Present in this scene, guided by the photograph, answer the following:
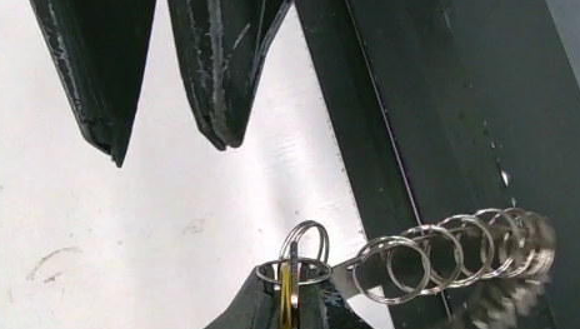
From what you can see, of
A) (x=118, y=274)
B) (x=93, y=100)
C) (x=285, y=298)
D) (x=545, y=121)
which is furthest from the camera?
(x=118, y=274)

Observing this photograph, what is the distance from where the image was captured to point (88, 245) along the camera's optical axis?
15.80 inches

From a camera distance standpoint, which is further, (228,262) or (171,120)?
(171,120)

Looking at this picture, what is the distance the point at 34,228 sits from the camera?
41.2 centimetres

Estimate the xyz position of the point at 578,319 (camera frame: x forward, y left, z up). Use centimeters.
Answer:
(33.0, -18.3, -9.8)

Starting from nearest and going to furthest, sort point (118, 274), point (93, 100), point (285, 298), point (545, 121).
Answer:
1. point (285, 298)
2. point (93, 100)
3. point (545, 121)
4. point (118, 274)

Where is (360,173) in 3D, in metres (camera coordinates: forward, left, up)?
(0.380, -0.050, -0.007)

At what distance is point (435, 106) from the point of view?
380mm

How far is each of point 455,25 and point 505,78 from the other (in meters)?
0.052

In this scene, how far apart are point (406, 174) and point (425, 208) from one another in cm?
2.7

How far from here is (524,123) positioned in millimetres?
365

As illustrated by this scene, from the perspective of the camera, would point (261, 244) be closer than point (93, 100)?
No

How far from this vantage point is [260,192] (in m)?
0.388

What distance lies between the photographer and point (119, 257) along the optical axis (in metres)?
0.395

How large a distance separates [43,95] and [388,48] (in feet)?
0.883

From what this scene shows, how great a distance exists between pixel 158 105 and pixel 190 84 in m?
0.301

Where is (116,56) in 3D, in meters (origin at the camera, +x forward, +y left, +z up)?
(0.145, 0.045, 0.028)

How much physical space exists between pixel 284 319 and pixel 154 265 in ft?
0.991

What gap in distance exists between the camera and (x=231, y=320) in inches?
3.93

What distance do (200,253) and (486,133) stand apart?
215 millimetres

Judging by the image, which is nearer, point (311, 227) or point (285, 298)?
point (285, 298)

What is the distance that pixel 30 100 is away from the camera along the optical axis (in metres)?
0.437

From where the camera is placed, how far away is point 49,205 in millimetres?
414
